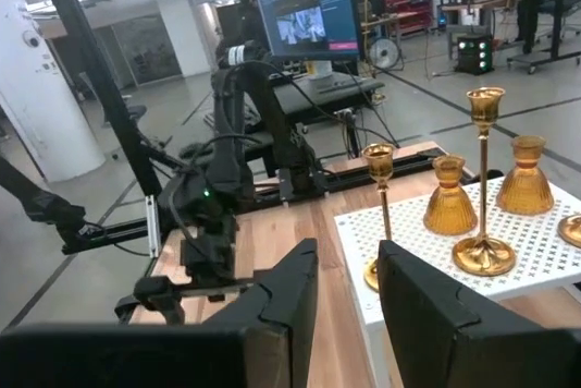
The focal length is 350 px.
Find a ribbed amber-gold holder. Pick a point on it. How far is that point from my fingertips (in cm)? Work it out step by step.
Where the fingertips would meet: pixel (350, 254), depth ≈ 10.9 cm
Ribbed amber-gold holder: pixel (523, 198), depth ≈ 46.8 cm
Forward = object depth - fingertip depth = 46.8 - 10.9 = 35.9 cm
Right of the fingertips ≈ 26.7 cm
Down from the fingertips ≈ -1.2 cm
Total distance = √(forward² + right² + down²) = √(35.9² + 26.7² + (-1.2)²) = 44.8 cm
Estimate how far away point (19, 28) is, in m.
3.478
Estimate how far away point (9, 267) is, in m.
2.617
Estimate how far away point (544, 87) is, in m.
3.818
